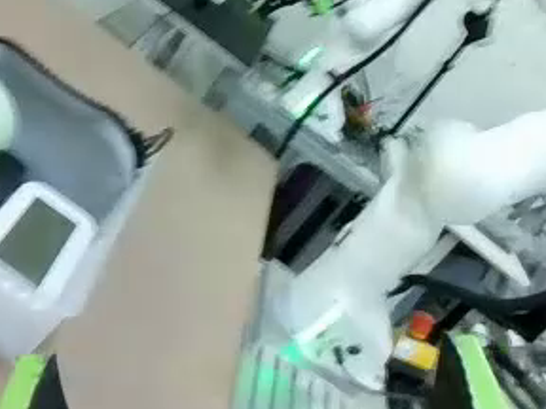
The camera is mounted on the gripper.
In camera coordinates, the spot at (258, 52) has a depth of 82 inches.
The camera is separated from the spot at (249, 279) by 30 inches.
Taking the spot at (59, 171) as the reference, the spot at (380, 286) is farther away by 15 inches.
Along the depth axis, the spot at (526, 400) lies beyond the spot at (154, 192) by 13 inches.
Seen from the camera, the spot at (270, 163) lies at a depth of 43 inches.
